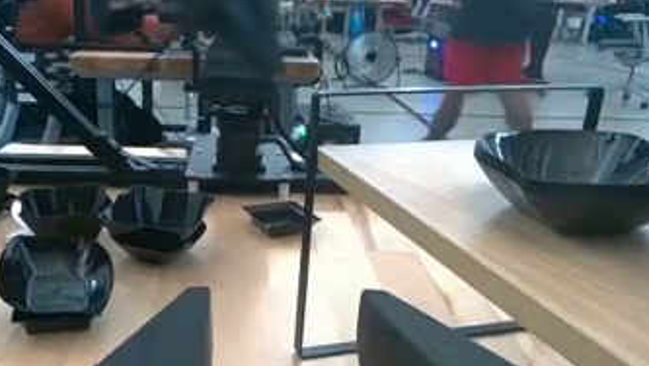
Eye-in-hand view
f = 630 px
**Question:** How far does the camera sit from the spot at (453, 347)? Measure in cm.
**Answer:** The depth is 8.5 centimetres.

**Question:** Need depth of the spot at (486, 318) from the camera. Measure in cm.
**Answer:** Close to 52.8 centimetres.

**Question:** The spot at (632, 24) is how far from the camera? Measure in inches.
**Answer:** The camera is 180.4 inches from the spot at (632, 24).

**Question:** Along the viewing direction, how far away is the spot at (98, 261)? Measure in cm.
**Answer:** 50.7 centimetres from the camera.

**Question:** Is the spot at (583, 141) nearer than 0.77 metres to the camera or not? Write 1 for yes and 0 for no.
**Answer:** 1

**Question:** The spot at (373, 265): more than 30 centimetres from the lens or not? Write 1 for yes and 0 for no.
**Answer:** 1

